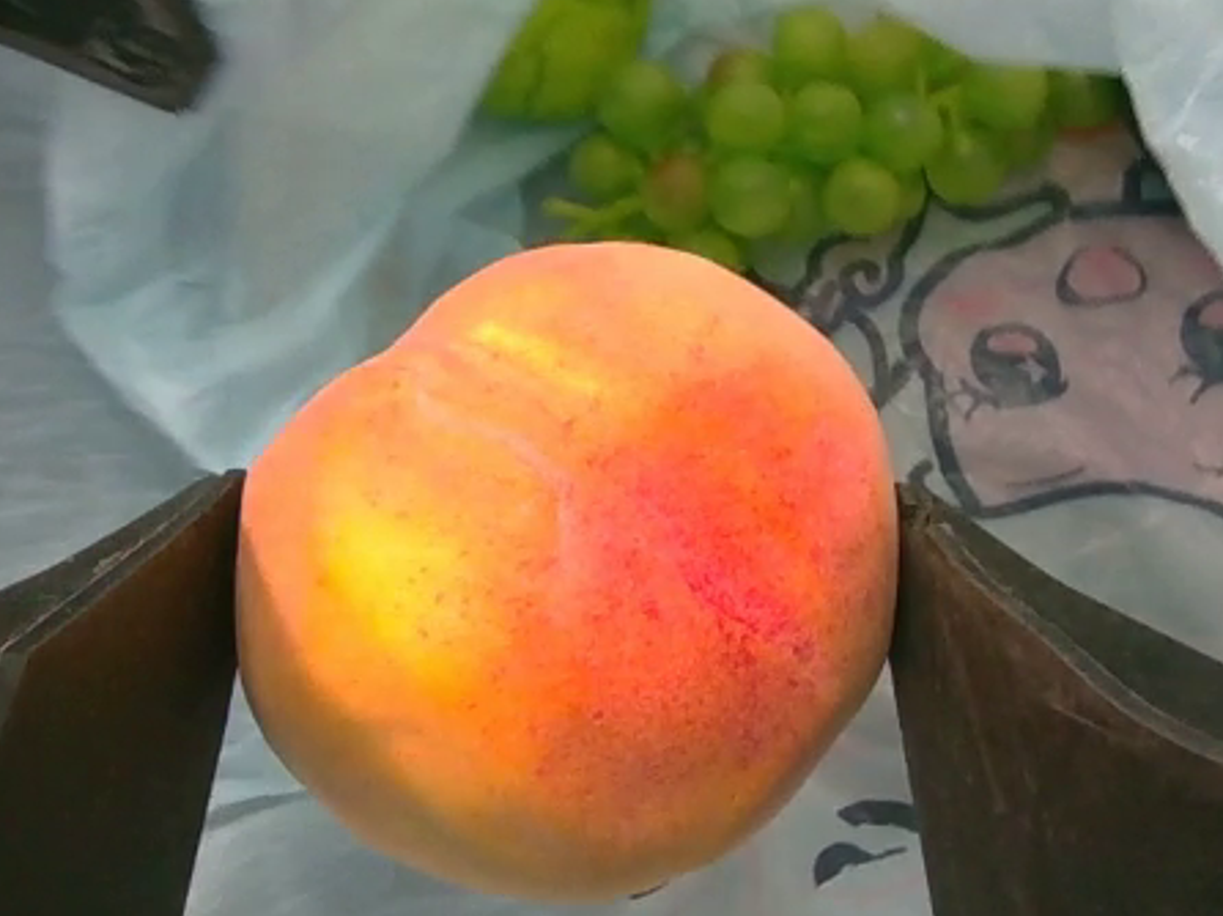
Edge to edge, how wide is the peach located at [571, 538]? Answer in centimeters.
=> approximately 7.2 cm
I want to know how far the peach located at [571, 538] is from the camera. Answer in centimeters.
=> approximately 11.3 cm
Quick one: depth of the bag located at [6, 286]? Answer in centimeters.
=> approximately 20.5 cm
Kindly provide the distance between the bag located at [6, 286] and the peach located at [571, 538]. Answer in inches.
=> approximately 5.5 in
